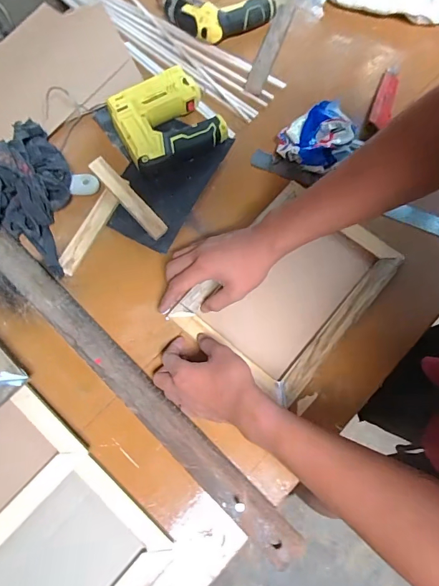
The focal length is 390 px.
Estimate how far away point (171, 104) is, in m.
0.602
